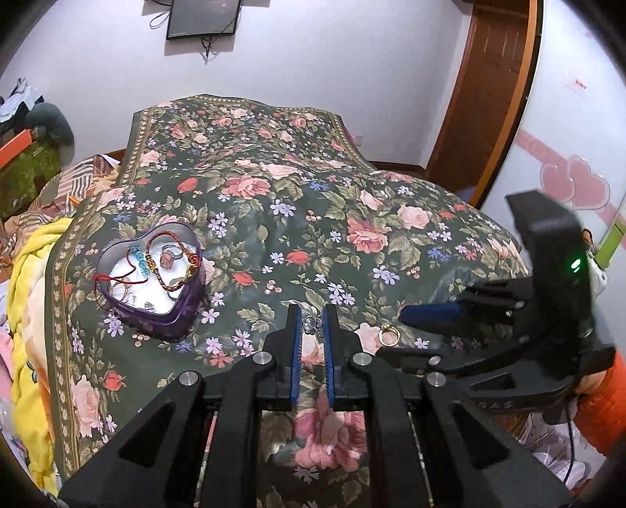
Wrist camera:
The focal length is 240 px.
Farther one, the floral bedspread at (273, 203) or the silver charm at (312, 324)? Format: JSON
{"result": "floral bedspread"}
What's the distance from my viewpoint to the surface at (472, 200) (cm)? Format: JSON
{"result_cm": 114.3}
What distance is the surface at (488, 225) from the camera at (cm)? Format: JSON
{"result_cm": 27.9}
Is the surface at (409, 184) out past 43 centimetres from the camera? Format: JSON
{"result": false}
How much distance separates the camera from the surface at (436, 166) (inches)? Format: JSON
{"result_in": 78.1}
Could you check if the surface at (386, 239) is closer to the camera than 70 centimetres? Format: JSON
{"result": true}
